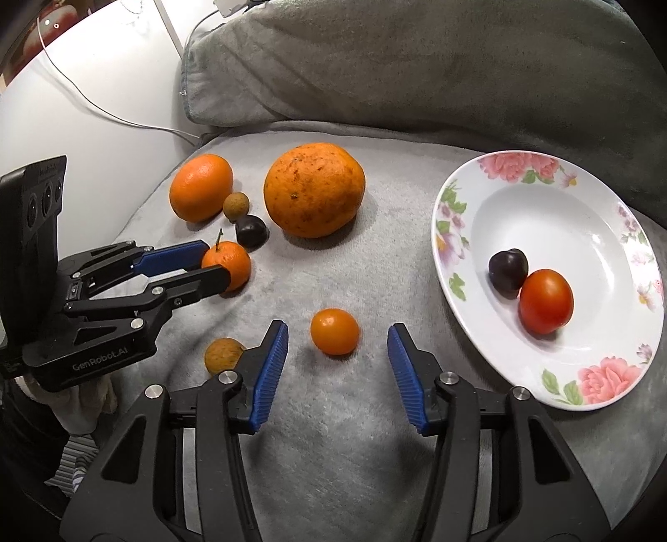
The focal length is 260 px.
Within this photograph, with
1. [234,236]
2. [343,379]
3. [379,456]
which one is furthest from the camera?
[234,236]

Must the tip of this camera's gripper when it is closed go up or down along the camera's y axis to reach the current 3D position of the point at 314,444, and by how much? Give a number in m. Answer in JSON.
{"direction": "down", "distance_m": 0.052}

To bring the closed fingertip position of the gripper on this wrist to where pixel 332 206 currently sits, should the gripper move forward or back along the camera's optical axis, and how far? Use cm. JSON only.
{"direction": "forward", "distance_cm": 2.5}

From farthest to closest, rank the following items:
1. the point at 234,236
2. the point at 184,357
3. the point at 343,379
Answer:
the point at 234,236 > the point at 184,357 > the point at 343,379

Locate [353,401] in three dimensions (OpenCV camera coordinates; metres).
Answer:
(0.009, 0.068, 0.114)

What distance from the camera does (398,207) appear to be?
0.18 meters

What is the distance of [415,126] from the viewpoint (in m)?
0.23

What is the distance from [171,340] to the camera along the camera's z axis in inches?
6.36

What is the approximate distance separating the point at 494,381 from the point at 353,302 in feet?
0.30

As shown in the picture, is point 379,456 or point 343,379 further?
point 343,379

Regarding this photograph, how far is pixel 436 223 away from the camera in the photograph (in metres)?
0.13

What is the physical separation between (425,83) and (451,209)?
13.1 centimetres

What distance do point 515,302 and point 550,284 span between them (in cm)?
2.8

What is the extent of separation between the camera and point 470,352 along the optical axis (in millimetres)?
112

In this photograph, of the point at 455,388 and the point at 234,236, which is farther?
the point at 234,236

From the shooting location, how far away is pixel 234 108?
1.052 ft

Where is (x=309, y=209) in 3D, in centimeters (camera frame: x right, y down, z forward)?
(-1.5, -3.2, 15.3)

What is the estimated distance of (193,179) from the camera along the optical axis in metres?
0.21

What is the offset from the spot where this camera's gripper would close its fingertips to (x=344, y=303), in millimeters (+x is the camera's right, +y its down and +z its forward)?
(4, -13, 20)

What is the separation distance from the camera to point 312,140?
280 mm

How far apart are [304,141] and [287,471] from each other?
12.36 inches

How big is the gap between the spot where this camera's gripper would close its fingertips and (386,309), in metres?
0.03

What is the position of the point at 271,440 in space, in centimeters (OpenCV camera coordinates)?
(-3.3, 9.2, 10.7)

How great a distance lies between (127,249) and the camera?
0.501ft

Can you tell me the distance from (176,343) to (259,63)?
0.32 meters

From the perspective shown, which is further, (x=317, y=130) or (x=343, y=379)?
(x=317, y=130)

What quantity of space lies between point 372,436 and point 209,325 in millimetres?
128
